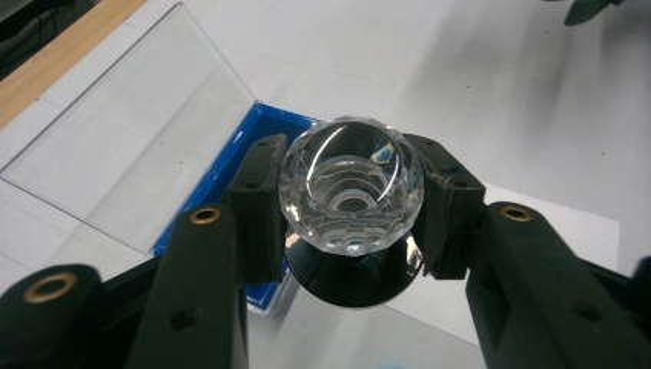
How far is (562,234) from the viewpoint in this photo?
0.202 metres

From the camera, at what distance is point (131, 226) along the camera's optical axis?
23.5 cm

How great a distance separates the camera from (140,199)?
0.805ft

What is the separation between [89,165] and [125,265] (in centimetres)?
10.1

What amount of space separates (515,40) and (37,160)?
35.2cm

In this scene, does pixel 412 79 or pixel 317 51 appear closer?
pixel 412 79

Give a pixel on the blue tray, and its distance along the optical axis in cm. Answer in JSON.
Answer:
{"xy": [217, 177], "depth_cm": 22.9}

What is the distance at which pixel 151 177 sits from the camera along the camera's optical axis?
25.5cm

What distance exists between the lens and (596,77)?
259mm

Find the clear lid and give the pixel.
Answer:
(131, 122)

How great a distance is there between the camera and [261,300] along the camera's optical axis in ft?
0.606

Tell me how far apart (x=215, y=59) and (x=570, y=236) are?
318 mm

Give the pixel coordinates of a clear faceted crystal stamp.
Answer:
(350, 188)

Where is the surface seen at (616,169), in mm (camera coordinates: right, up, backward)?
(193, 10, -219)

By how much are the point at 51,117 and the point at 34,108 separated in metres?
0.027

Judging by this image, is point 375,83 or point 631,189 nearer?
point 631,189

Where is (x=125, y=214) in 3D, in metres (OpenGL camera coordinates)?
(-0.146, -0.021, -0.240)

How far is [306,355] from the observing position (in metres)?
0.183

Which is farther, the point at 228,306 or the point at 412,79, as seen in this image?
the point at 412,79

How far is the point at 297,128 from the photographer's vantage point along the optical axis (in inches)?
9.70
